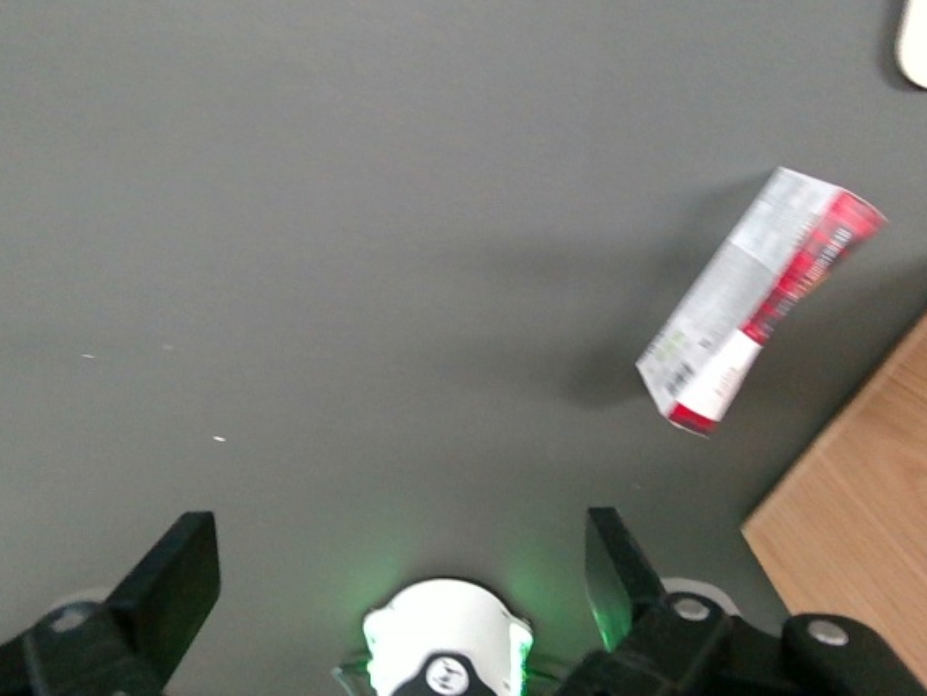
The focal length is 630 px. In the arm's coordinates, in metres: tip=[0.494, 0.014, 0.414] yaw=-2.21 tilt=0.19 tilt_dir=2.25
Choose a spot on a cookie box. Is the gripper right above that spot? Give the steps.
Cookie box: pixel (756, 294)
Spot straight below the gripper: (448, 210)
Error right in the image ≈ 0.235 m
Error up in the image ≈ -0.047 m
Image right, in the arm's axes = (cos(yaw), sin(yaw)) = (cos(-2.21), sin(-2.21)) = (-0.597, -0.803)
Image up, in the arm's axes = (-sin(yaw), cos(yaw)) = (0.803, -0.597)
Move = error right × image right + error up × image up = 0.235 × (-0.597, -0.803) + (-0.047) × (0.803, -0.597) = (-0.178, -0.161) m
Goal = tip + move = (0.494, 0.014) + (-0.178, -0.161) = (0.316, -0.147) m
Distance to move = √((-0.178)² + (-0.161)²) = 0.240 m
Lined up (within 0.02 m)? 0.240 ≥ 0.02, so no
